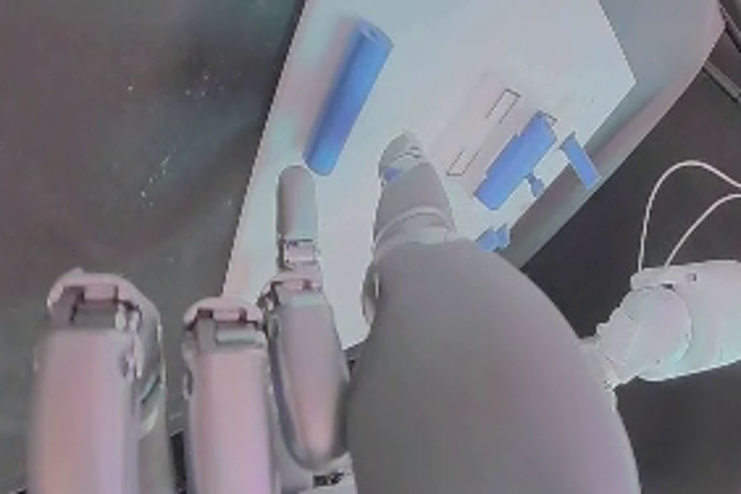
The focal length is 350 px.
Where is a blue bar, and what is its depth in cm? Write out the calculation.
Location: (518, 161)
Endpoints: (484, 203), (548, 123)
Apparent span = √((548 − 484)² + (203 − 123)²) = 102 px
Physical span ≈ 5.9 cm
Depth = focal length × physical span ÷ apparent span = 350 × 5.9 ÷ 102 = 20.2 cm
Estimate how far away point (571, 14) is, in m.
0.16
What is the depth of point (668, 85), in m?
0.41
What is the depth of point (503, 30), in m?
0.15
